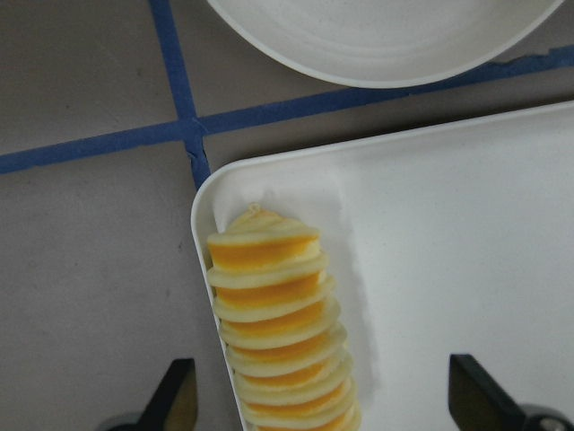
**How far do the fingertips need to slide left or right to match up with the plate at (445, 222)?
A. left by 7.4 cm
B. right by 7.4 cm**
B

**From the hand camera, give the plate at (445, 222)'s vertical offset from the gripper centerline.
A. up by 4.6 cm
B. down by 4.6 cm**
A

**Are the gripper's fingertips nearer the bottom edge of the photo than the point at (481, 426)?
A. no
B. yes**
A

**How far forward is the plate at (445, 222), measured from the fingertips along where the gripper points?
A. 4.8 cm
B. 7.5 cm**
B

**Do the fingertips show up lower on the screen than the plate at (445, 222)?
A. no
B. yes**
B

